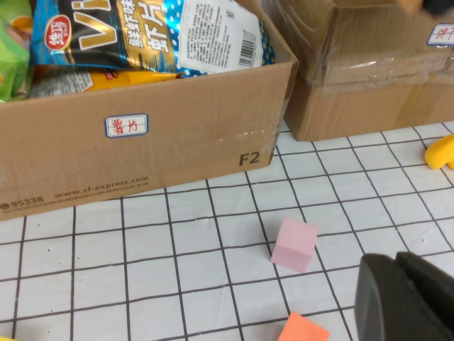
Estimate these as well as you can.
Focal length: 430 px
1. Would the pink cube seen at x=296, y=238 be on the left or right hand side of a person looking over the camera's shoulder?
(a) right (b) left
a
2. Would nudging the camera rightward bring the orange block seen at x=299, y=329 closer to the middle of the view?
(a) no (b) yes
b
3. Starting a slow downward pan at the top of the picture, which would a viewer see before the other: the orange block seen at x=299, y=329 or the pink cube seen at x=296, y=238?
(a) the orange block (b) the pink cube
b
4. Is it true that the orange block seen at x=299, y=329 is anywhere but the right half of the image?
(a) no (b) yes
a
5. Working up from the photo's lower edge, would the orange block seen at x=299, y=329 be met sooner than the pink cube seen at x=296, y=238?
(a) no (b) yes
b
